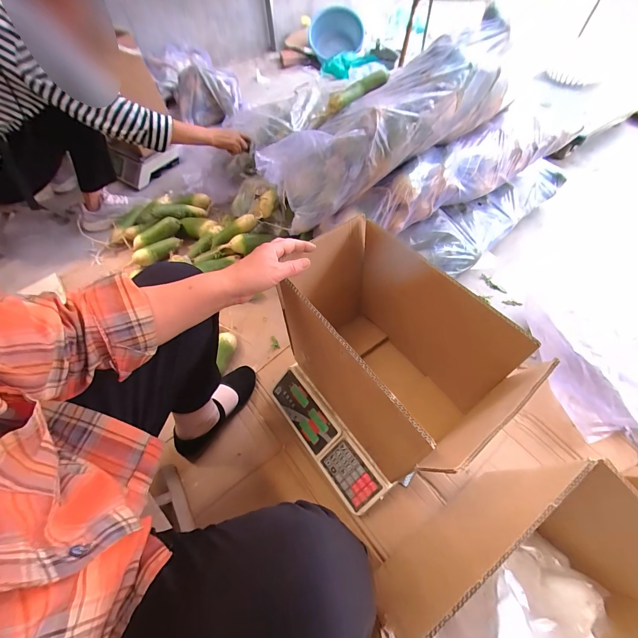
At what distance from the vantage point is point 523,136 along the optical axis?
2.990 ft

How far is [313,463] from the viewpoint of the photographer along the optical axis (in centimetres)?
69.0

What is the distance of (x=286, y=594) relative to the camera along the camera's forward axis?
25.1cm

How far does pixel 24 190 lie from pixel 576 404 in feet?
5.644

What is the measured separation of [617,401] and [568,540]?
0.994 feet

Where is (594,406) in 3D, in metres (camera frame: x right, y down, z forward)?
(0.584, 0.185, 0.657)

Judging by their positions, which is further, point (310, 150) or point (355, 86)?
point (355, 86)

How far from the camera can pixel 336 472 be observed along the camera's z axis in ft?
2.076

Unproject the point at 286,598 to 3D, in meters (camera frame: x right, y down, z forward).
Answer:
(-0.026, 0.226, 0.250)

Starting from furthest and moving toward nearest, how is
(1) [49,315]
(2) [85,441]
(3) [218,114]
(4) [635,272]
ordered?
(3) [218,114], (4) [635,272], (2) [85,441], (1) [49,315]

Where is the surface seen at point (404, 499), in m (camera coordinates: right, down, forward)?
(0.179, 0.380, 0.653)

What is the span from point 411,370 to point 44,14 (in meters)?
1.160

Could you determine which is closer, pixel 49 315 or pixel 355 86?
pixel 49 315

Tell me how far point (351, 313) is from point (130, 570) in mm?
542

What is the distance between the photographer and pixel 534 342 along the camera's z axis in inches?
15.29

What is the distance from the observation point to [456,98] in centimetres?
80.1

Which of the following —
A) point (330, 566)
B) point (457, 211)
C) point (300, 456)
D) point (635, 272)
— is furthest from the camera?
point (635, 272)

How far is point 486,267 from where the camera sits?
1003mm

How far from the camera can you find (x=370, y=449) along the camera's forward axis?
23.41 inches

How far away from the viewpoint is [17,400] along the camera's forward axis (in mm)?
233

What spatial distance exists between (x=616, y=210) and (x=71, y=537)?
1967mm

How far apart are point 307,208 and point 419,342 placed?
1.425ft

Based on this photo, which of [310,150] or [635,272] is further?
[635,272]
